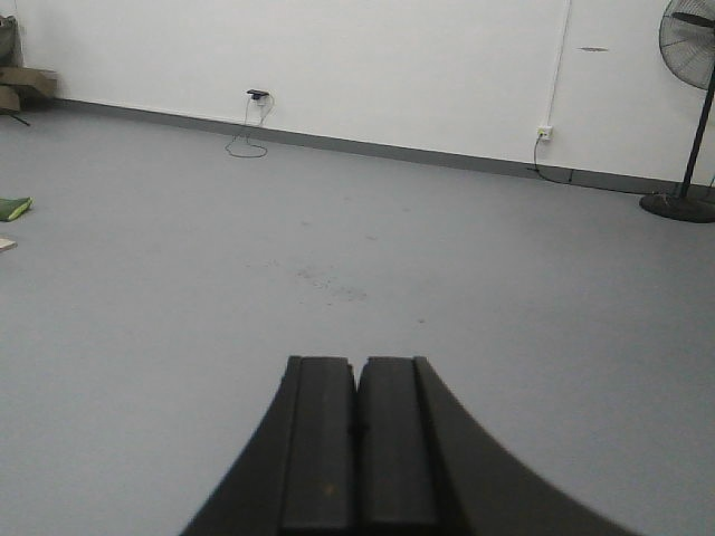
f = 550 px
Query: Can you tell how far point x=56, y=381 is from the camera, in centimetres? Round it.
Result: I'd estimate 153 centimetres.
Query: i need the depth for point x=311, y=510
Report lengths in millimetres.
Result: 94 millimetres from the camera.
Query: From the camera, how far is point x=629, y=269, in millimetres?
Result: 2341 millimetres or so.
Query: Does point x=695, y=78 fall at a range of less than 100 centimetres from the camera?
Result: no
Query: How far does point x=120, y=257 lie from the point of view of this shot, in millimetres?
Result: 2248 millimetres or so.
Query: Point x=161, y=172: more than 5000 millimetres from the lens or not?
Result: no
